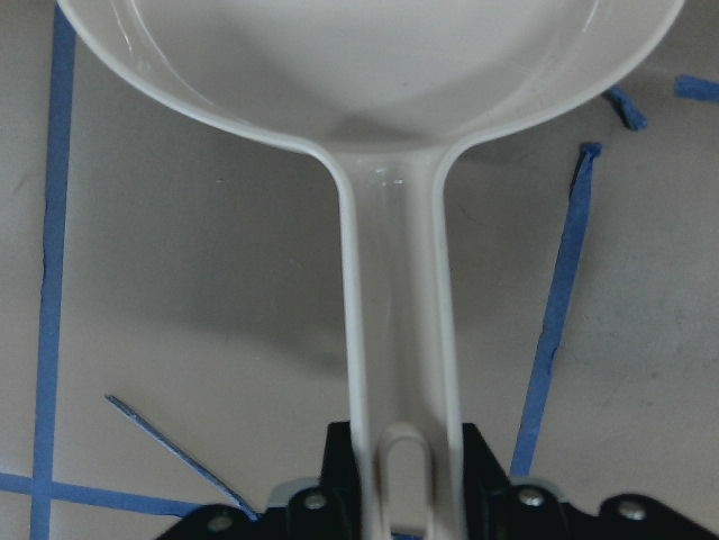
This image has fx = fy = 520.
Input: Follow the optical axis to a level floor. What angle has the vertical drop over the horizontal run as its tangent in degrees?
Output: 81°
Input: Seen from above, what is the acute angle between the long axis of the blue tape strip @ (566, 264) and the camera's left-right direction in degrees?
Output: 81°
